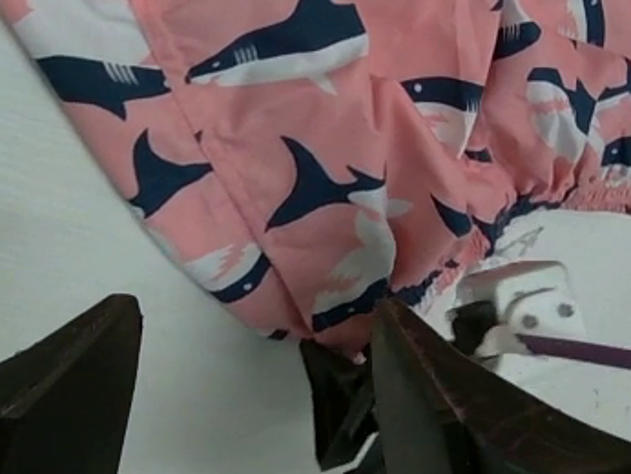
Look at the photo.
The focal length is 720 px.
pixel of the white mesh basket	not in frame
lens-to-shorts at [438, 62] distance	381 millimeters
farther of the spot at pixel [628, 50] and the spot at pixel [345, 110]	the spot at pixel [628, 50]
